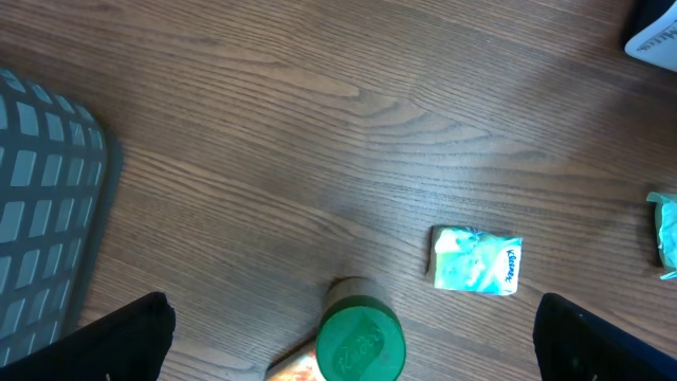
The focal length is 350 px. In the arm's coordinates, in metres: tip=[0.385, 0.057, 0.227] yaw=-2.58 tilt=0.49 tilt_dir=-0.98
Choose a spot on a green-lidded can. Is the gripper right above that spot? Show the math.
Green-lidded can: pixel (361, 345)
Where the gripper would land: (341, 234)
Gap right in the image ≈ 0.016 m
Gap up in the image ≈ -0.069 m
Image right, in the arm's axes = (cos(yaw), sin(yaw)) = (cos(-2.58), sin(-2.58)) = (-0.846, -0.533)
Image up, in the arm's axes = (-sin(yaw), cos(yaw)) = (0.533, -0.846)
Move = gap right × image right + gap up × image up = 0.016 × (-0.846, -0.533) + (-0.069) × (0.533, -0.846) = (-0.050, 0.050) m
Goal = tip + move = (0.385, 0.057) + (-0.050, 0.050) = (0.335, 0.107) m
Length of the move = √((-0.050)² + 0.050²) = 0.071 m
Lined up (within 0.02 m)? 0.071 ≥ 0.02, so no
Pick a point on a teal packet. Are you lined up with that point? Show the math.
Teal packet: pixel (476, 257)
Where the gripper would land: (341, 234)
Gap right in the image ≈ 0.117 m
Gap up in the image ≈ -0.016 m
Image right, in the arm's axes = (cos(yaw), sin(yaw)) = (cos(-2.58), sin(-2.58)) = (-0.846, -0.533)
Image up, in the arm's axes = (-sin(yaw), cos(yaw)) = (0.533, -0.846)
Move = gap right × image right + gap up × image up = 0.117 × (-0.846, -0.533) + (-0.016) × (0.533, -0.846) = (-0.108, -0.049) m
Goal = tip + move = (0.385, 0.057) + (-0.108, -0.049) = (0.277, 0.008) m
Length of the move = √((-0.108)² + (-0.049)²) = 0.119 m
Lined up (within 0.02 m)? 0.119 ≥ 0.02, so no
